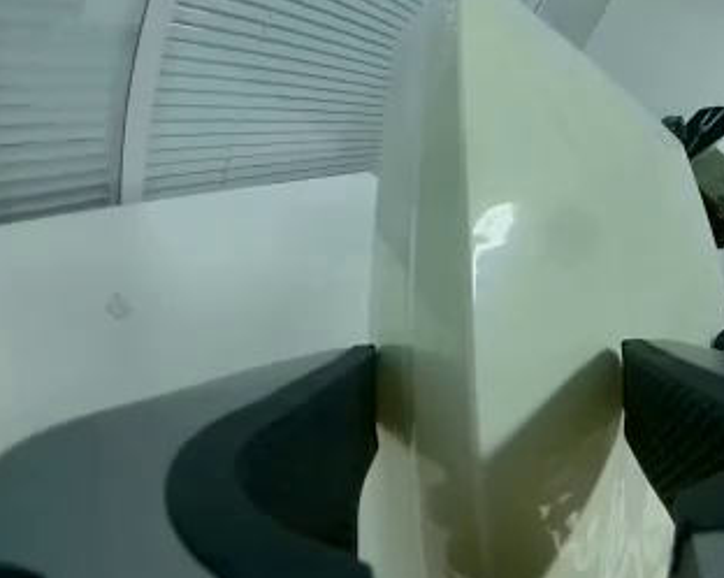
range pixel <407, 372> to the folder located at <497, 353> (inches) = 1
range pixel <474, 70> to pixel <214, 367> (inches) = 14
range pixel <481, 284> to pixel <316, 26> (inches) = 22
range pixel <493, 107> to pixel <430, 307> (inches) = 2
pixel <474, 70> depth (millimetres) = 82
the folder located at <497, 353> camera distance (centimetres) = 8
